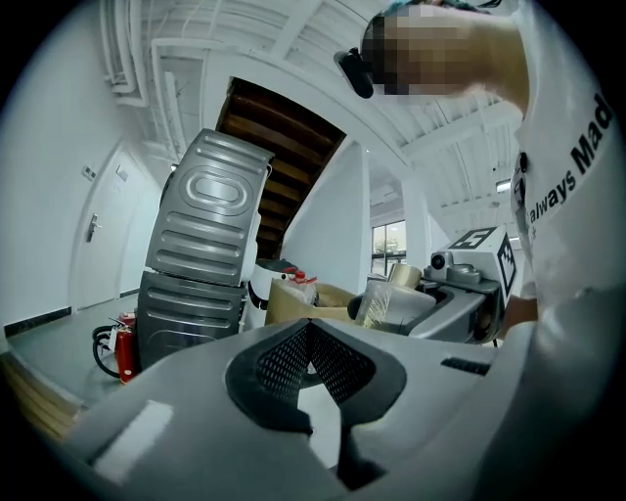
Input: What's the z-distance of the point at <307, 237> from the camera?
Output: About 193.9 cm.
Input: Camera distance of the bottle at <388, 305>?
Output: About 10.5 cm.
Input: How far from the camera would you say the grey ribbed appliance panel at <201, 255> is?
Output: About 60.3 cm.
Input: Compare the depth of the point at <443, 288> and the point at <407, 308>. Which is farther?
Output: The point at <443, 288>.
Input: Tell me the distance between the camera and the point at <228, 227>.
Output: About 68.4 cm.
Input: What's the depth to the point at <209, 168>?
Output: About 63.7 cm.
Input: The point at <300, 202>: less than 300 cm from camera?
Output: Yep.
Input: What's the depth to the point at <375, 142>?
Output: About 128.3 cm.
